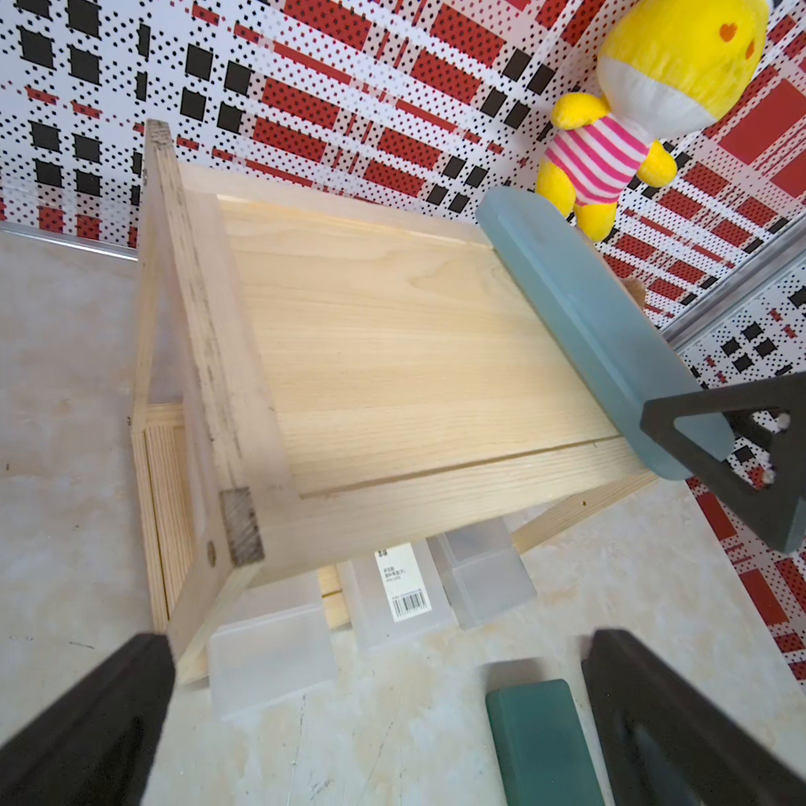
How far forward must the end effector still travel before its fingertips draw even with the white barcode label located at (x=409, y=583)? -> ~17.7 centimeters
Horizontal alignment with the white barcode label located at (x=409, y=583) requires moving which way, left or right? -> right
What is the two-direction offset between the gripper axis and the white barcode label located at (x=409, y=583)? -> right by 2.3 centimeters, down by 17.6 centimeters
